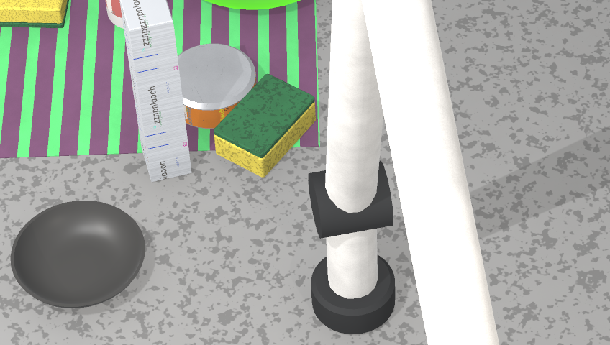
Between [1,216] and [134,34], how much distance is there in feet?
0.80

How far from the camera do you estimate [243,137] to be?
1.89 metres

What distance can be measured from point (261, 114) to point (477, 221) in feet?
0.73

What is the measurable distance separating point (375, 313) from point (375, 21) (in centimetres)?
55.0

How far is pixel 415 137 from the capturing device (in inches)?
49.03

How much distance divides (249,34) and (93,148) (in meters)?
0.20

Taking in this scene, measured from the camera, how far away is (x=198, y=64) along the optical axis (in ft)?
6.41

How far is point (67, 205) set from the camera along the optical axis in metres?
1.86

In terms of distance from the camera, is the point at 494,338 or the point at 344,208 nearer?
the point at 494,338

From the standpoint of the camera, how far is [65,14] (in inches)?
80.46

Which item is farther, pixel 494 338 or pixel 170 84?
pixel 170 84

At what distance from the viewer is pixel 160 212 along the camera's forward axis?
1.89m

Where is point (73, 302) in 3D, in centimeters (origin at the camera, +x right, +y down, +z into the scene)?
(-20.3, 11.4, 181.2)

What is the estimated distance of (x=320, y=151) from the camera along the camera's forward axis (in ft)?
6.32

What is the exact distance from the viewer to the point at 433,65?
1.26 m

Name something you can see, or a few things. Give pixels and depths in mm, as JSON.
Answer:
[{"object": "box", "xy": [156, 87], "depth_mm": 1813}, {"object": "sponge", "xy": [265, 125], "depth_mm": 1901}]

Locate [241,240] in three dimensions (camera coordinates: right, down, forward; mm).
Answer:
(-57, 61, 1860)

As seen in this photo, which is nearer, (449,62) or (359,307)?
(359,307)
